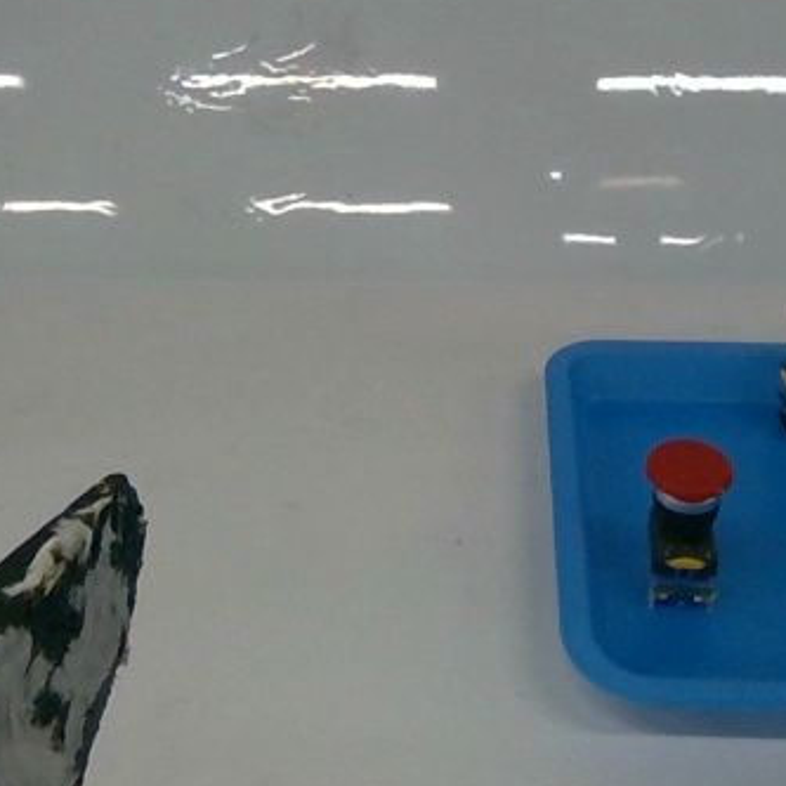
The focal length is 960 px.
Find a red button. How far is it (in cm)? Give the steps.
Position in the image: (688, 470)
Edge pixels: (651, 447), (722, 490)
Size in pixels = sqrt((722 - 651)^2 + (490 - 447)^2) = 83 px
Actual size: about 3.5 cm
Distance from the camera = focal length * actual size / size in pixels = 960 * 3.5 / 83 = 40.5 cm
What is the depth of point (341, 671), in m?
0.42
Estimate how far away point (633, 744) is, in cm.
38.4
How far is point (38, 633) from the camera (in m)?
0.08
